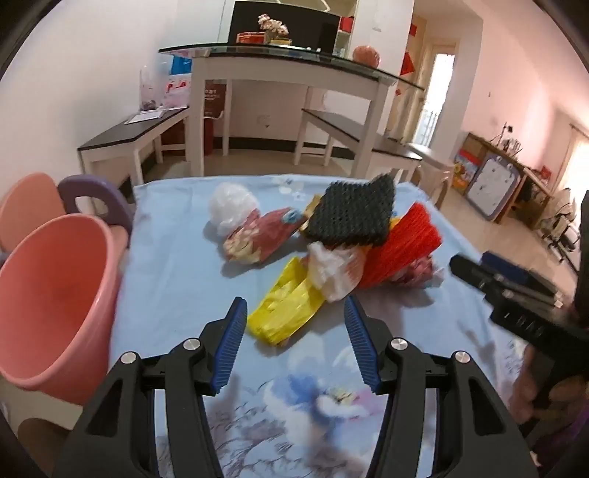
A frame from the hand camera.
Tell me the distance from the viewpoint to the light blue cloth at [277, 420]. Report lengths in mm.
About 122 millimeters from the camera.
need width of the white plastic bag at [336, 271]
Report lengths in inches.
My estimate is 1.8 inches.
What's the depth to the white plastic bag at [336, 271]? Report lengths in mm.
174 millimeters or so.
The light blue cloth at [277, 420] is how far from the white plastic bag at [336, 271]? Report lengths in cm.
Just about 12.3 centimeters.
